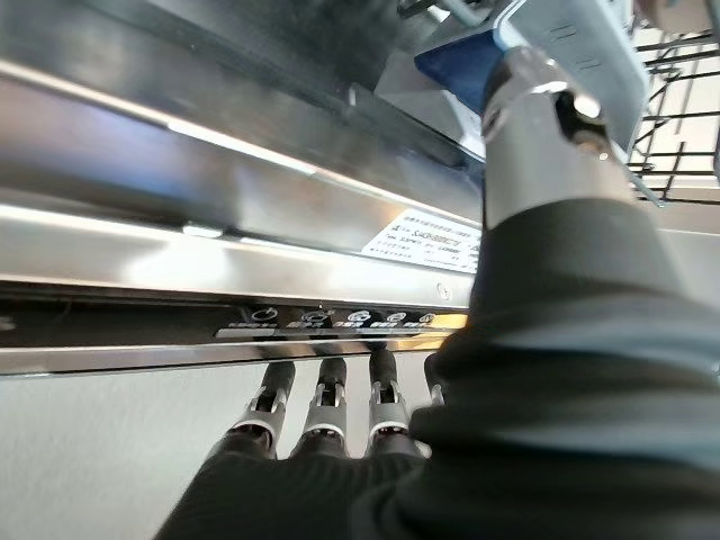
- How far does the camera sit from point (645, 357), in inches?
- approximately 1.8 in
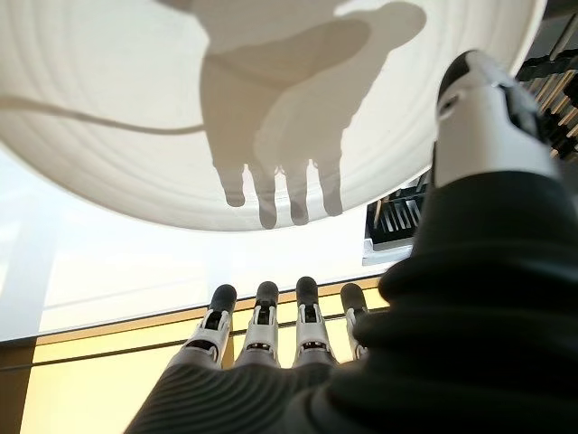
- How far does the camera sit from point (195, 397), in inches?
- approximately 2.5 in
